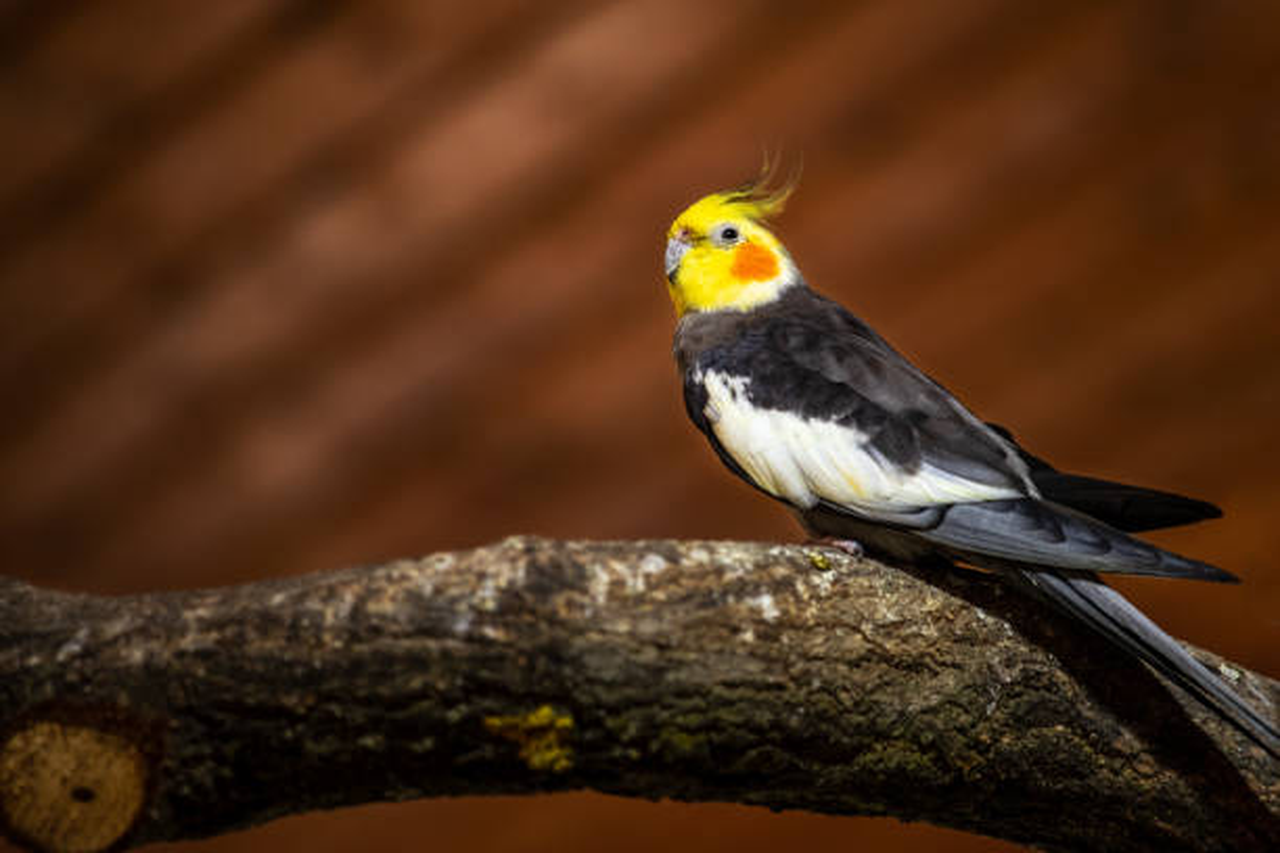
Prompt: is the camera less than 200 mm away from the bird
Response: No

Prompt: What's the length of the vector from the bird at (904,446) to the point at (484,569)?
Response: Approximately 173 mm

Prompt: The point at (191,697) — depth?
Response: Approximately 480 mm

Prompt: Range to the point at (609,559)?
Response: Approximately 514 mm

